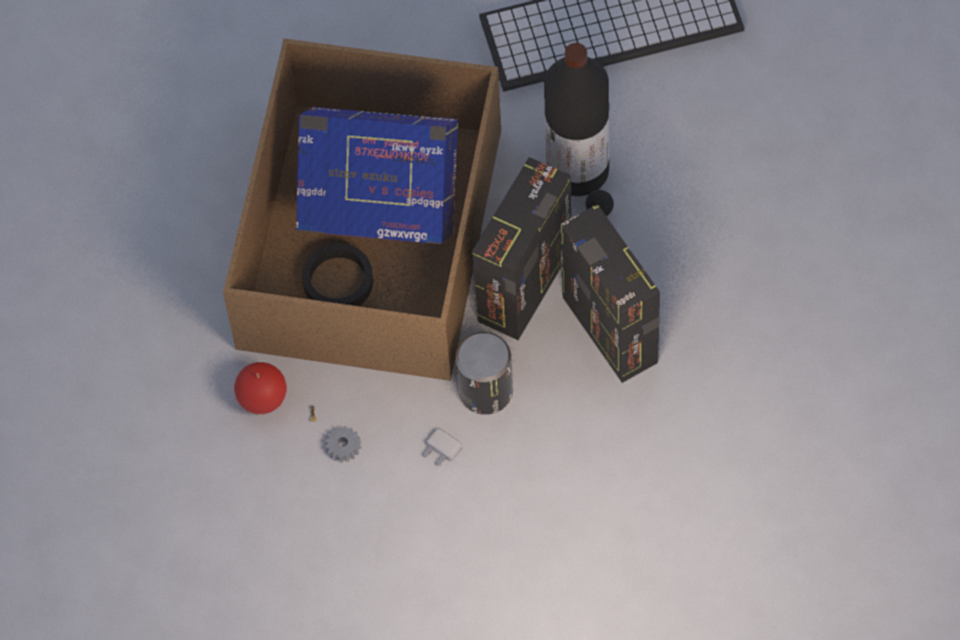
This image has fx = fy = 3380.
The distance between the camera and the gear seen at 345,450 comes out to 14.9ft.
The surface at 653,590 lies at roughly 14.6ft from the camera.
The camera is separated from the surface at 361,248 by 15.4ft.
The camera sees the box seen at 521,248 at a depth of 14.6ft.
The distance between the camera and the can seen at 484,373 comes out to 14.7ft.
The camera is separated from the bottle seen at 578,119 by 14.9ft.
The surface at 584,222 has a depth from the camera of 14.7ft.
